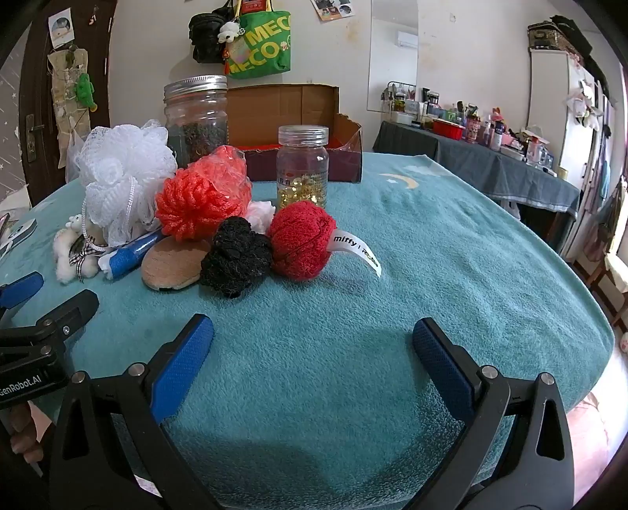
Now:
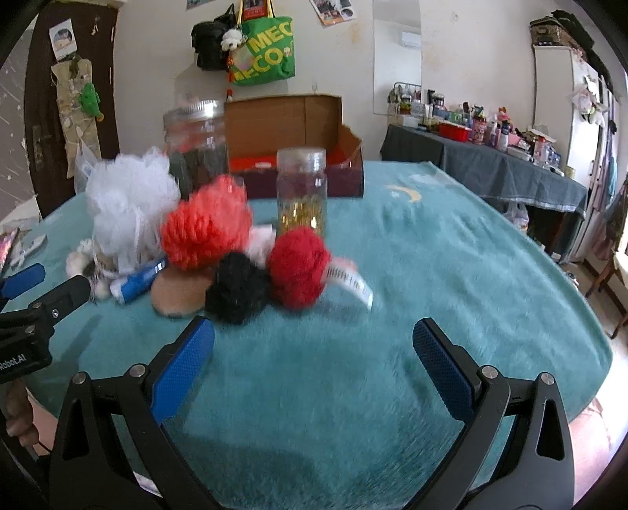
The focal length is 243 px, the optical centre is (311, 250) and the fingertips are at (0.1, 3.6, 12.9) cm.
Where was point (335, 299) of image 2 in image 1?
[339, 272]
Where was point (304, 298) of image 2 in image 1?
[309, 268]
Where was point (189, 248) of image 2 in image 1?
[186, 214]
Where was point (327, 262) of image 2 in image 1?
[333, 230]
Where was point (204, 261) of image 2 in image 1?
[201, 230]
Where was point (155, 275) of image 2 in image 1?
[147, 249]
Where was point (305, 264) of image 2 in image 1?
[309, 232]
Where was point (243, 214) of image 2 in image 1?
[243, 186]
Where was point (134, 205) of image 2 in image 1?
[130, 175]
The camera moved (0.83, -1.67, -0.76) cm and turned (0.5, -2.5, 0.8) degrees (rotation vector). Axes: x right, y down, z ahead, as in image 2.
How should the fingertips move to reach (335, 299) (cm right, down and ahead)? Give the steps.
In image 1: (339, 272)
Lens distortion: small
With the camera's turn undone = (339, 272) rotated by (-0.5, 2.5, -0.8) degrees = (350, 274)
Shift in y = 274 - 299 = -25 px
Pixels from centre = 274 - 250 = 24 px
Depth = (focal length * move down - pixels from centre * move ahead) / shift = (243 * (-1.67) - 24 * (-0.76)) / (-25) = (-405.81 - (-18.24)) / (-25) = -387.57 / (-25) = 15.5 cm
Right of the camera = (x - centre x) * depth / focal length = (335 - 311) * 15.5 / 243 = 1.5 cm
Down from the camera = (y - centre y) * depth / focal length = (299 - 250) * 15.5 / 243 = 3.1 cm
Offset = (right, down, depth) - fingertips = (1.5, 3.1, 15.5) - (0.1, 3.6, 12.9) = (1.4, -0.5, 2.6) cm
Would closing now pinch that exact spot? no
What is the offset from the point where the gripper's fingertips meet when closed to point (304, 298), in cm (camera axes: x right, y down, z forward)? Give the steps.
In image 1: (309, 268)
Lens distortion: small
With the camera's turn undone = (309, 268) rotated by (-0.5, 2.5, -0.8) degrees = (320, 270)
Shift in y = 270 - 298 = -28 px
Pixels from centre = 270 - 250 = 20 px
Depth = (focal length * move down - pixels from centre * move ahead) / shift = (243 * (-1.67) - 20 * (-0.76)) / (-28) = (-405.81 - (-15.2)) / (-28) = -390.61 / (-28) = 14.0 cm
Right of the camera = (x - centre x) * depth / focal length = (304 - 311) * 14.0 / 243 = -0.4 cm
Down from the camera = (y - centre y) * depth / focal length = (298 - 250) * 14.0 / 243 = 2.8 cm
Offset = (right, down, depth) - fingertips = (-0.4, 2.8, 14.0) - (0.1, 3.6, 12.9) = (-0.5, -0.8, 1.1) cm
Would closing now pinch that exact spot? maybe
